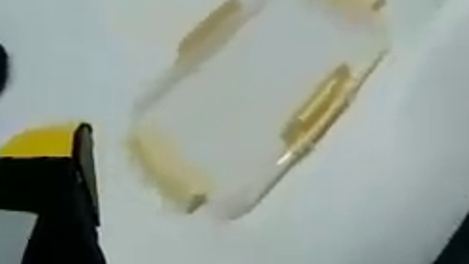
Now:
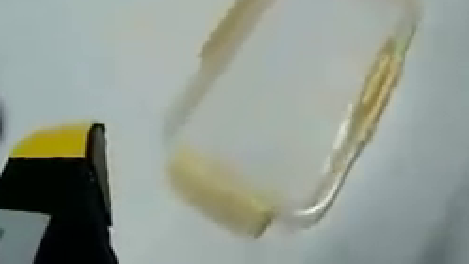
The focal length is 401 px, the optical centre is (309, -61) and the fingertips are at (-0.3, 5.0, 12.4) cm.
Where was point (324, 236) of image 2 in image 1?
[253, 227]
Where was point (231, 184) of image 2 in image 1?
[176, 165]
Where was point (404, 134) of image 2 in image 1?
[348, 152]
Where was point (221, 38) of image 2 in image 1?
[200, 37]
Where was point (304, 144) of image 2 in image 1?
[249, 144]
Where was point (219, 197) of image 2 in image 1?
[164, 174]
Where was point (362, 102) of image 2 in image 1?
[299, 119]
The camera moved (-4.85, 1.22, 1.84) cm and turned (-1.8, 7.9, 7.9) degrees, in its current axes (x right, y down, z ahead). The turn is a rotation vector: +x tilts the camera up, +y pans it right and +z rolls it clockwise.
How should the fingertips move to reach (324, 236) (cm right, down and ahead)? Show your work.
Match in image 1: (253, 227)
Lens distortion: too large to triangulate
Depth by eye ≈ 16.8 cm
Right of the camera ≈ 0.8 cm
Down from the camera ≈ 15.6 cm
Offset = (right, down, depth) - fingertips = (0.8, 15.6, 16.8) - (-0.3, 5.0, 12.4) = (1.1, 10.6, 4.4) cm
Between the fingers? no
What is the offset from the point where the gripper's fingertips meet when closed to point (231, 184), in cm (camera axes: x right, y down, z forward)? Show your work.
Match in image 1: (176, 165)
Lens distortion: too large to triangulate
Depth by eye ≈ 19.0 cm
Right of the camera ≈ -4.3 cm
Down from the camera ≈ 13.6 cm
Offset = (right, down, depth) - fingertips = (-4.3, 13.6, 19.0) - (-0.3, 5.0, 12.4) = (-4.0, 8.6, 6.6) cm
Between the fingers? no
